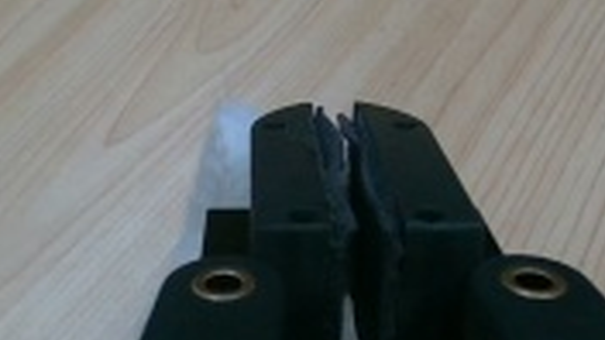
Q: Depth to the spot at pixel 366,218, please. Use mm.
A: I'd say 93mm.
Q: Which object lies further away from the lens, the spot at pixel 510,12 or the spot at pixel 603,228?
A: The spot at pixel 510,12 sits farther back.
Q: I'd like to know which is nearer the camera: the spot at pixel 441,8 or the spot at pixel 582,163.
A: The spot at pixel 582,163 is closer to the camera.
Q: Could you work out the distance between the spot at pixel 603,228 and the spot at pixel 366,218 in mm?
A: Best guess: 110mm.
Q: I'd like the distance from the camera to the spot at pixel 207,42. Use mm.
A: It's roughly 216mm from the lens.
Q: Would you say the spot at pixel 142,84 sits under 100mm away from the camera? (Y/N)
A: N
